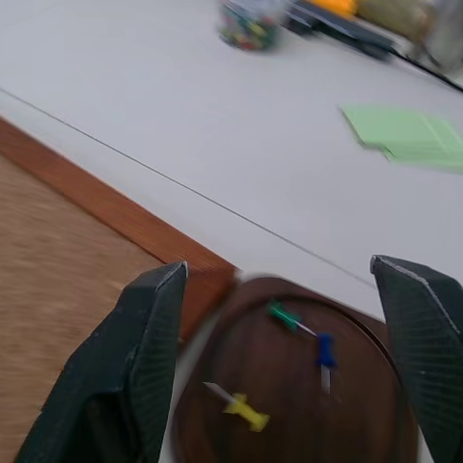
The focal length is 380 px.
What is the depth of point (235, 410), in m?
0.141
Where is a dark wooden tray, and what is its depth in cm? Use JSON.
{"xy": [363, 423], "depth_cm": 14.8}
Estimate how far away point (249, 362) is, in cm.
15.4
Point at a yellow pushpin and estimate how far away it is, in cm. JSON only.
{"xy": [236, 402], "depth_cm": 14.3}
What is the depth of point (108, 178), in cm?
21.5
